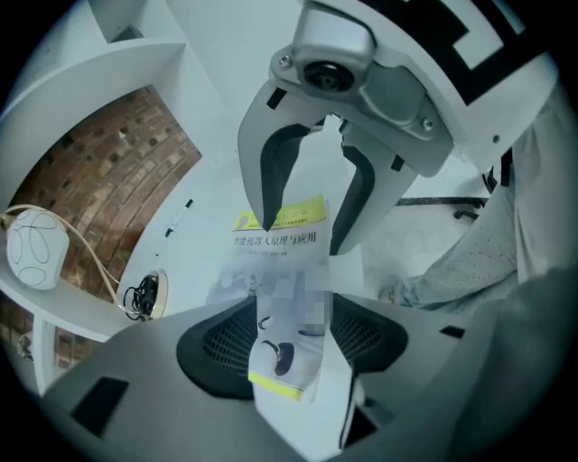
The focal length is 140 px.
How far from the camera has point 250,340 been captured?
6.4 centimetres

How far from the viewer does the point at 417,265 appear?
2.434 feet

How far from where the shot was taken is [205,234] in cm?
31.4

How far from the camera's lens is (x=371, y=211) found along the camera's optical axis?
3.91 inches

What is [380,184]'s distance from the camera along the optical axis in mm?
86

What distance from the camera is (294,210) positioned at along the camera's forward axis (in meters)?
0.22

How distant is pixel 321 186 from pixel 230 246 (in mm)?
199

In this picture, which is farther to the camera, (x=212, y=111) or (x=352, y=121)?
(x=212, y=111)

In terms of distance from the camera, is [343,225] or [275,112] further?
[343,225]

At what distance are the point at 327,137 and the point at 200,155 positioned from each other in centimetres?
62.3

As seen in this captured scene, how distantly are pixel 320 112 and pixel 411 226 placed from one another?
1255 mm

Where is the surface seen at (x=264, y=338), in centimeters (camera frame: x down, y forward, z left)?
(12.8, 13.3, 3.2)

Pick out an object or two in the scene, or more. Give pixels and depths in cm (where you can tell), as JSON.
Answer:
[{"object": "book", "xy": [275, 238], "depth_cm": 20.5}, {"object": "cable port", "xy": [144, 294]}, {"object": "round white lamp", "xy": [35, 249]}]

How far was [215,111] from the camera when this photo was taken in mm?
376

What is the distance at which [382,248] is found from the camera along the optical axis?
0.90 metres

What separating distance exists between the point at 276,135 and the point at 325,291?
0.519 ft

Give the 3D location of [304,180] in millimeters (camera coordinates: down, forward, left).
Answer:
(-99, 270, -26)

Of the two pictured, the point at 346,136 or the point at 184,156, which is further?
the point at 184,156
